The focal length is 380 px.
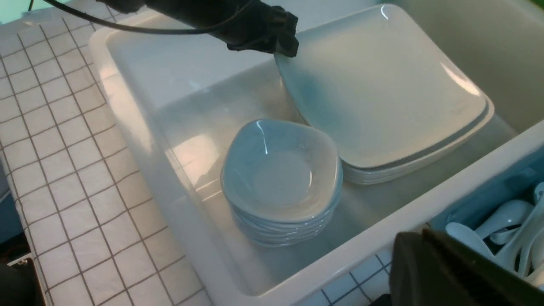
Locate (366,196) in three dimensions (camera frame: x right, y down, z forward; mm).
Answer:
(115, 48, 511)

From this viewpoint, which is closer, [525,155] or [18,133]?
[525,155]

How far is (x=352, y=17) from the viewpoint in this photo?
612 millimetres

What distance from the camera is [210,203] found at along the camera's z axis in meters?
0.513

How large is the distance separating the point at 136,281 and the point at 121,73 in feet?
0.817

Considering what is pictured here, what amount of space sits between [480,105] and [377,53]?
0.544ft

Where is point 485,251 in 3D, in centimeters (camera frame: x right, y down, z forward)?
(22.4, 9.9, 42.2)

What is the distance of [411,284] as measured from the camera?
8.6cm

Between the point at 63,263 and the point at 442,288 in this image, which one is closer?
the point at 442,288

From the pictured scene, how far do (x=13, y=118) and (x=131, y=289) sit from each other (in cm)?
34.9

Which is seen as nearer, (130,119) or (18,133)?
(130,119)

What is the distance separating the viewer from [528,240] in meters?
0.441

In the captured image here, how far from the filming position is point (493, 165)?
0.380 meters

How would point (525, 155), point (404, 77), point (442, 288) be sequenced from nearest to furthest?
point (442, 288) → point (525, 155) → point (404, 77)

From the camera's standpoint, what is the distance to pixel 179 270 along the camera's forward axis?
0.471 meters

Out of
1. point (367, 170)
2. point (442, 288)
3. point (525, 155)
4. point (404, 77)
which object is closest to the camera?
point (442, 288)

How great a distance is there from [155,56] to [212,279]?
331 millimetres

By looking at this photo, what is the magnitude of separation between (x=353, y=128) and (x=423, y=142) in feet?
0.301

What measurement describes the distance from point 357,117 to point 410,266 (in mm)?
455

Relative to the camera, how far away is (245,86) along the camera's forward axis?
620 millimetres

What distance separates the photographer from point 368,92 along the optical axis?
0.554 metres

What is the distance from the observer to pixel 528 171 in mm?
460

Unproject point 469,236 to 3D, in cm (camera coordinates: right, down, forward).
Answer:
(20.6, 8.4, 42.2)
